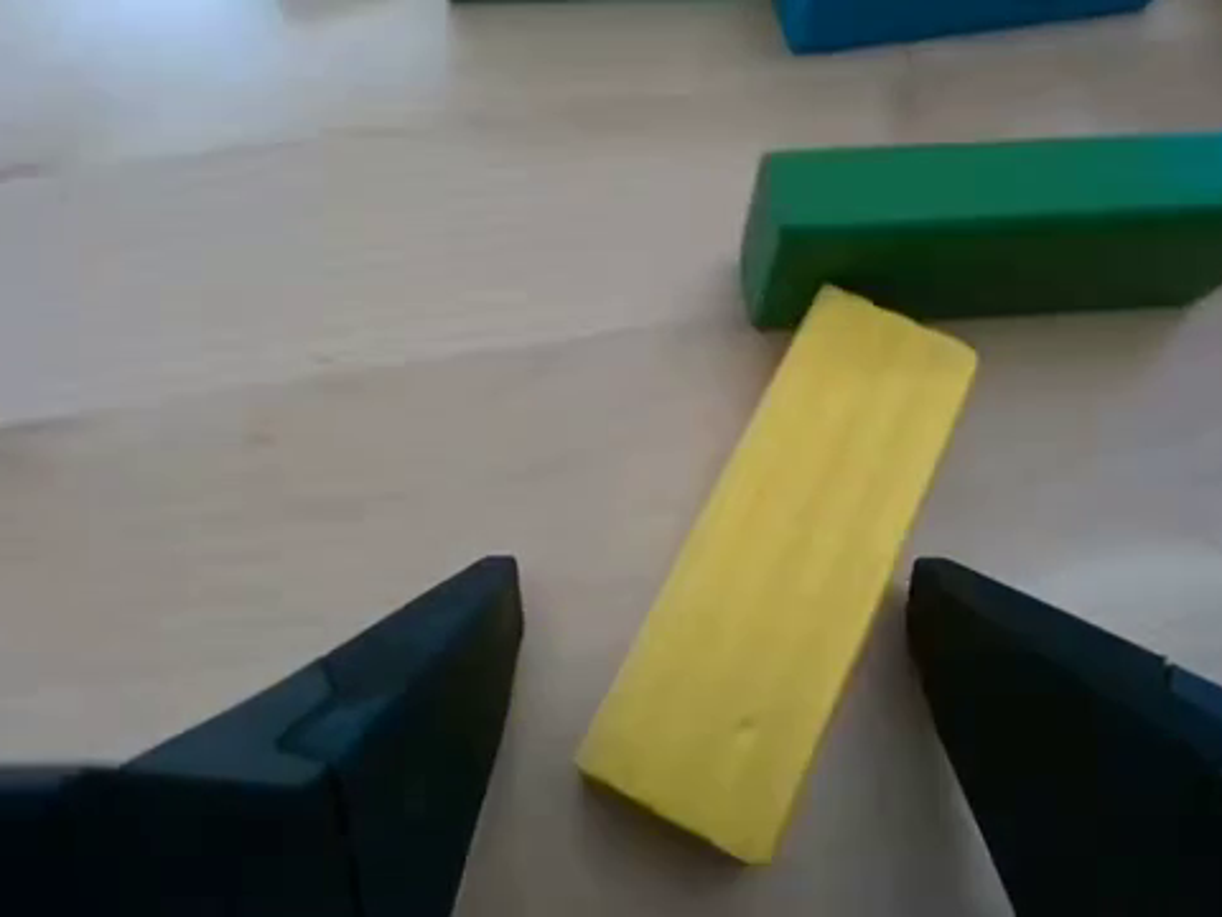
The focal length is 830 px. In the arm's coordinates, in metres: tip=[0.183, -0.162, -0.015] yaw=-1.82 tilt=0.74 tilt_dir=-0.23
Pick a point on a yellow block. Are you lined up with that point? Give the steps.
Yellow block: pixel (785, 604)
Going straight down, the gripper lands at: (725, 593)
Offset right in the picture ≈ 0.007 m
Offset up in the picture ≈ -0.003 m
Picture right, in the arm's axes = (cos(yaw), sin(yaw)) = (cos(-1.82), sin(-1.82)) = (-0.247, -0.969)
Picture up, in the arm's axes = (-sin(yaw), cos(yaw)) = (0.969, -0.247)
Move = offset right × picture right + offset up × picture up = 0.007 × (-0.247, -0.969) + (-0.003) × (0.969, -0.247) = (-0.005, -0.006) m
New position = tip + move = (0.183, -0.162) + (-0.005, -0.006) = (0.178, -0.168) m
Distance to move = √((-0.005)² + (-0.006)²) = 0.008 m
Lined up (within 0.02 m)? 0.008 < 0.02, so yes
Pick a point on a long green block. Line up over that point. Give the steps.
Long green block: pixel (1022, 227)
Going straight down, the gripper lands at: (725, 593)
Offset right in the picture ≈ 0.042 m
Offset up in the picture ≈ 0.048 m
Picture right, in the arm's axes = (cos(yaw), sin(yaw)) = (cos(-1.82), sin(-1.82)) = (-0.247, -0.969)
Picture up, in the arm's axes = (-sin(yaw), cos(yaw)) = (0.969, -0.247)
Move = offset right × picture right + offset up × picture up = 0.042 × (-0.247, -0.969) + 0.048 × (0.969, -0.247) = (0.036, -0.053) m
New position = tip + move = (0.183, -0.162) + (0.036, -0.053) = (0.219, -0.215) m
Distance to move = √(0.036² + (-0.053)²) = 0.064 m
Lined up already (within 0.02 m)? 0.064 ≥ 0.02, so no
